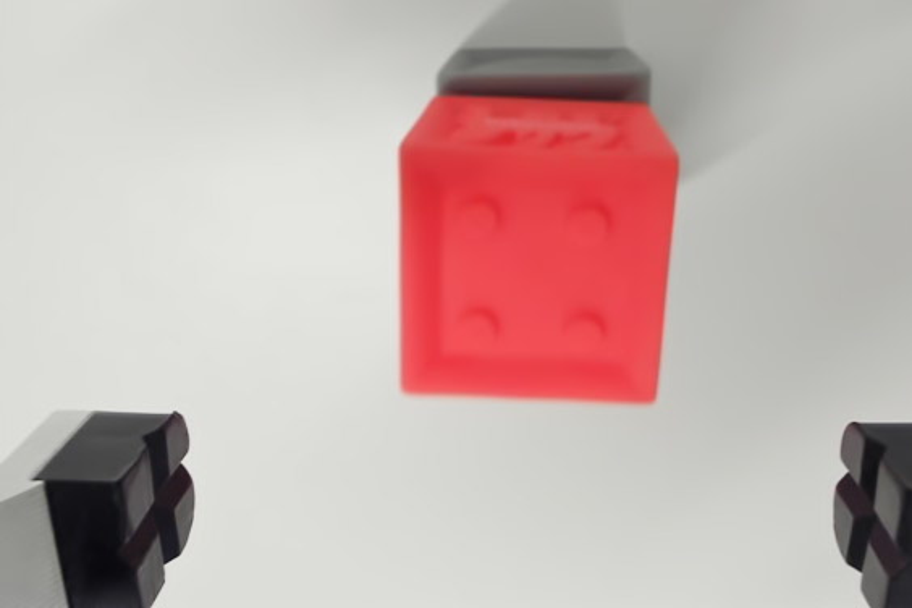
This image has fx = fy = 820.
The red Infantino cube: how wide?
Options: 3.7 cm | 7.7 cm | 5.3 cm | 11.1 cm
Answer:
5.3 cm
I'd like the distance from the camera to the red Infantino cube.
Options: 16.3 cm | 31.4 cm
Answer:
16.3 cm
